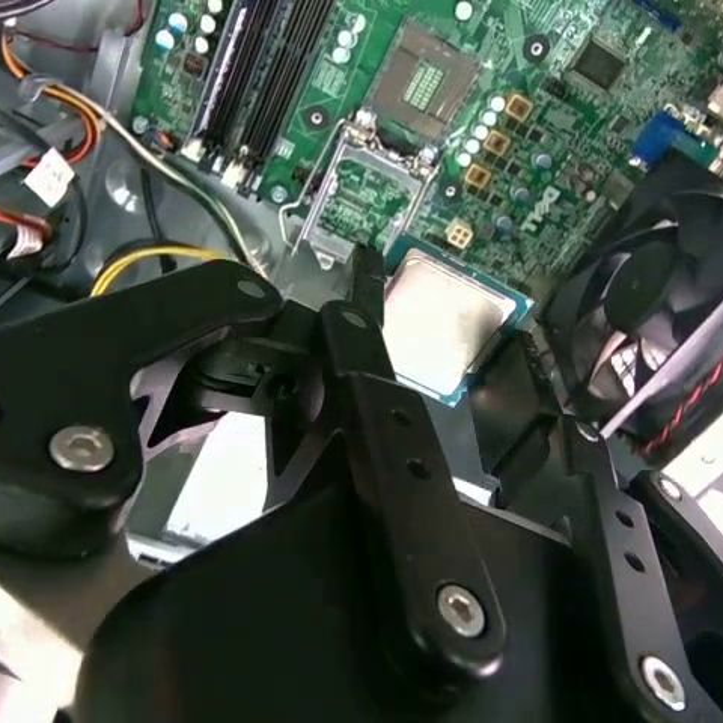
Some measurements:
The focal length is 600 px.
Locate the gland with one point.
I can't spot any gland.
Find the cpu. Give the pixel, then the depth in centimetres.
440,320, 15 centimeters
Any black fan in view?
Yep.
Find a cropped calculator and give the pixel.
This photo doesn't show any cropped calculator.
